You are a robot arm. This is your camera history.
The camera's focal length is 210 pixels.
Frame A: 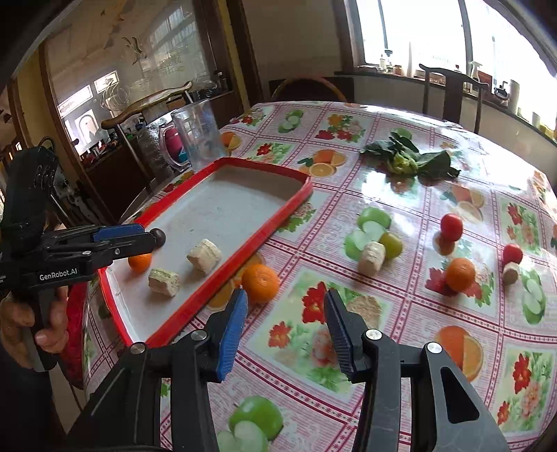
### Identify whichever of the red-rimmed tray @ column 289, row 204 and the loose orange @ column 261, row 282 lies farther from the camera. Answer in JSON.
{"result": "red-rimmed tray"}

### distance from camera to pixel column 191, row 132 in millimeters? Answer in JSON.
{"result_mm": 333}

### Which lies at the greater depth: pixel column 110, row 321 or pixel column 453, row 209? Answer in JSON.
{"result": "pixel column 453, row 209"}

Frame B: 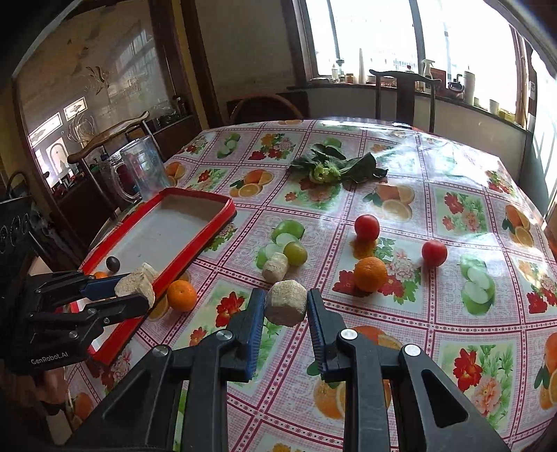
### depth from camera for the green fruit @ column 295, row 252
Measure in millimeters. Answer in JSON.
{"result_mm": 228}

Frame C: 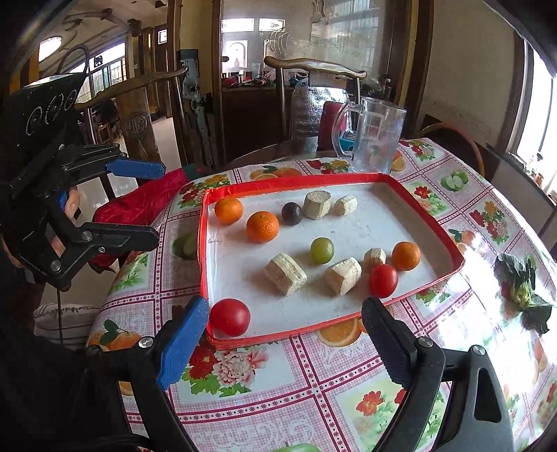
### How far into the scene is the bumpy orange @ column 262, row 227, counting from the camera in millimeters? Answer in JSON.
{"result_mm": 227}

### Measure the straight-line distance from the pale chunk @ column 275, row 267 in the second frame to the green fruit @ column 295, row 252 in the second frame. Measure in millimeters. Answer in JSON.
{"result_mm": 27}

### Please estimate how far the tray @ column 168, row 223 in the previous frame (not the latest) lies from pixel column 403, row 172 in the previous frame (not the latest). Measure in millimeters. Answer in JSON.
{"result_mm": 425}

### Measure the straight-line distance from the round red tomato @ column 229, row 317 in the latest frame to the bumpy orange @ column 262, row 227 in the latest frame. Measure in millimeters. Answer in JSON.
{"result_mm": 105}

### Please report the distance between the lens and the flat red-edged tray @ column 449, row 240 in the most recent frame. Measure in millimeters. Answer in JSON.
{"result_mm": 224}

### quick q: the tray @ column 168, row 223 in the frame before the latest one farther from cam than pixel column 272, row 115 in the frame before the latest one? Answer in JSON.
{"result": false}

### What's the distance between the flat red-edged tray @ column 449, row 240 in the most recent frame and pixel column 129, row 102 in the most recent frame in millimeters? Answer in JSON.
{"result_mm": 937}

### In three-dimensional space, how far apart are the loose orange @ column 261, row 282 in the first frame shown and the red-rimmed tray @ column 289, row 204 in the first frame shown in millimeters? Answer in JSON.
{"result_mm": 105}

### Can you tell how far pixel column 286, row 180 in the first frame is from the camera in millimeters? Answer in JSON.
{"result_mm": 307}

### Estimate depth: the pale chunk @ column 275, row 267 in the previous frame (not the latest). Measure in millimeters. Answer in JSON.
{"result_mm": 217}

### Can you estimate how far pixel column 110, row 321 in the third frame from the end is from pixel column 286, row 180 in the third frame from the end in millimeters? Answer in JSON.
{"result_mm": 325}

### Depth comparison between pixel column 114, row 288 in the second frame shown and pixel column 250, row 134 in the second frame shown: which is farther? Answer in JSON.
{"result": "pixel column 250, row 134 in the second frame shown"}

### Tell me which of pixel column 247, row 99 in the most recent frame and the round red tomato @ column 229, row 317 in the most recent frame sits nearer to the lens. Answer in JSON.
{"result": "round red tomato @ column 229, row 317 in the most recent frame"}

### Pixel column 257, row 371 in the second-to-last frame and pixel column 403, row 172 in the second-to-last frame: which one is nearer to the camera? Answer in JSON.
{"result": "pixel column 257, row 371 in the second-to-last frame"}

